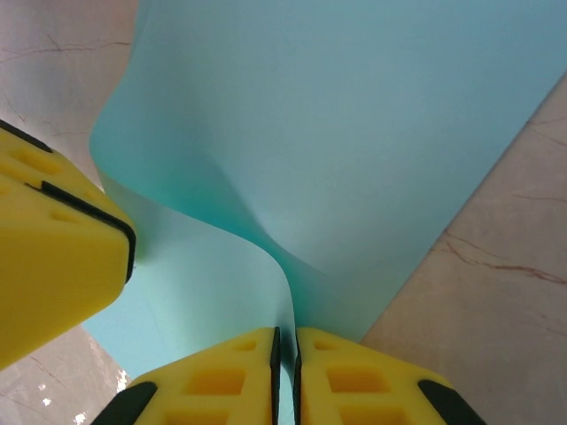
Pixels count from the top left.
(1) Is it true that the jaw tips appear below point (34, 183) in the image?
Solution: yes
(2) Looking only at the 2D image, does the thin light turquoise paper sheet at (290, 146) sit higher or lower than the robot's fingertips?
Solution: higher
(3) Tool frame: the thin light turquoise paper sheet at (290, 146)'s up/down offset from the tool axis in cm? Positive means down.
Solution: -5.0
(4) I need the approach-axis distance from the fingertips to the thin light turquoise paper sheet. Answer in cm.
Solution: 1.3
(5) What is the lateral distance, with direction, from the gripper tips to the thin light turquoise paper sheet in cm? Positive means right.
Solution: +0.1
